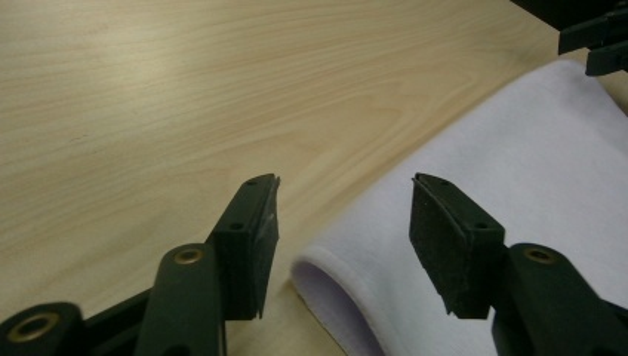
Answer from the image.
Locate the cloth and estimate the distance from the camera (cm). Format: JSON
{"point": [519, 171], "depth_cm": 22.8}
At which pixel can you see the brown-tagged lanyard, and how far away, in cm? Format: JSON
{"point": null, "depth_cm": null}
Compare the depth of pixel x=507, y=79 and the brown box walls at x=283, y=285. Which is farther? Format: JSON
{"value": null}
